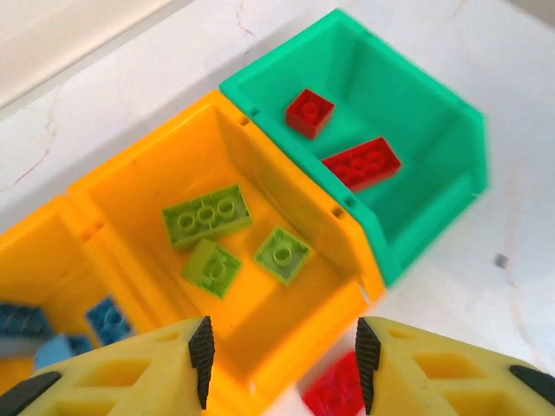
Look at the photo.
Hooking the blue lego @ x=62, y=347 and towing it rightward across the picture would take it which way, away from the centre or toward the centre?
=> Toward the centre
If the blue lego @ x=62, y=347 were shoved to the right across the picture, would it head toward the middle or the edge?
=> The middle
